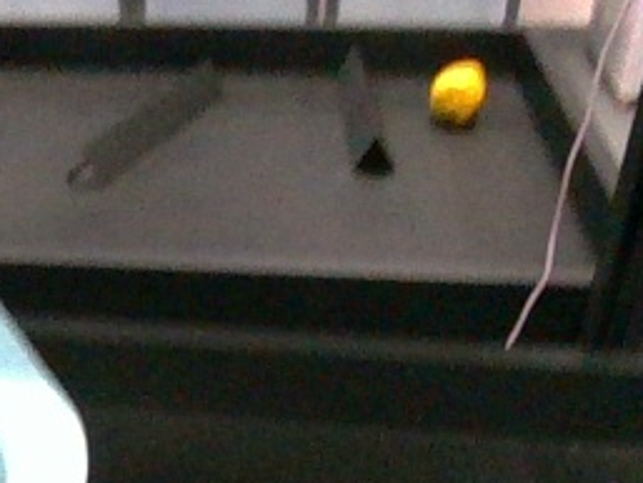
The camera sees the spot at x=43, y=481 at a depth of 20.4 centimetres.
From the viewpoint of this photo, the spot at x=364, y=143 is 122.7 centimetres away.
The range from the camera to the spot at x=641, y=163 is 75.4 centimetres.
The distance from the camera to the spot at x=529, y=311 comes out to 85.2 centimetres.
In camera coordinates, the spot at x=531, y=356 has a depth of 78.6 centimetres.
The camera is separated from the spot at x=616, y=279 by 79.6 centimetres.
